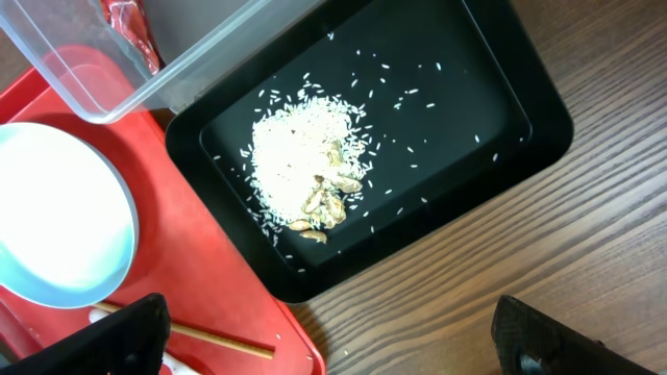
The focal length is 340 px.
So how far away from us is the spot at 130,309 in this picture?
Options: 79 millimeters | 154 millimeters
79 millimeters
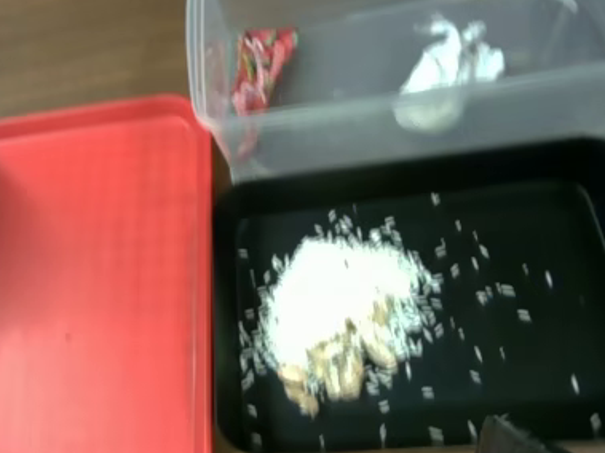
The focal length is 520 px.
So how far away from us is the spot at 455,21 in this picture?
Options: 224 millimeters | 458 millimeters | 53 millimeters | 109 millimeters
458 millimeters
